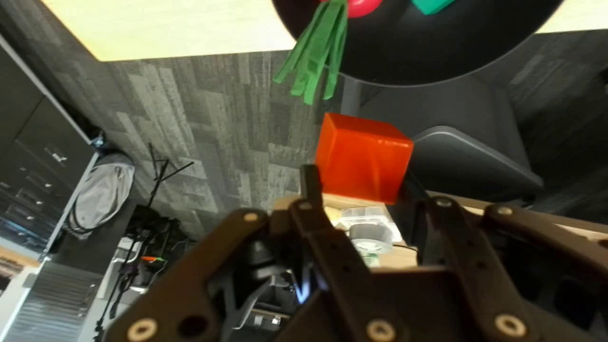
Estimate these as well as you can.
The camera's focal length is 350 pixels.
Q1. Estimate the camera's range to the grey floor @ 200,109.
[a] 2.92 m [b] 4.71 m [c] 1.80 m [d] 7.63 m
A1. c

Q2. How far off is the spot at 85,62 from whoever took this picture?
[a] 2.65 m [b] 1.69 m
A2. b

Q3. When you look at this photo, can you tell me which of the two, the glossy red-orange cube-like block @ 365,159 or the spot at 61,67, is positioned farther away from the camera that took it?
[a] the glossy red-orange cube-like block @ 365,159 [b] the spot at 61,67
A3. b

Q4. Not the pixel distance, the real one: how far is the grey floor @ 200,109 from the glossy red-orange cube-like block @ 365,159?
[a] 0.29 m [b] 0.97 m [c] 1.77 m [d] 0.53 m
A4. c

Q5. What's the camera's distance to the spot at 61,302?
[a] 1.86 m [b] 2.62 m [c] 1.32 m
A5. b

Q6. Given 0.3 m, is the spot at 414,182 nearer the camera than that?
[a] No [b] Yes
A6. b

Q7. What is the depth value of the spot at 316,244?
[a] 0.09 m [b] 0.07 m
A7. a

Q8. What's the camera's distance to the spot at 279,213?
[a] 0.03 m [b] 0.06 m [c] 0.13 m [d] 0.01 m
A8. c

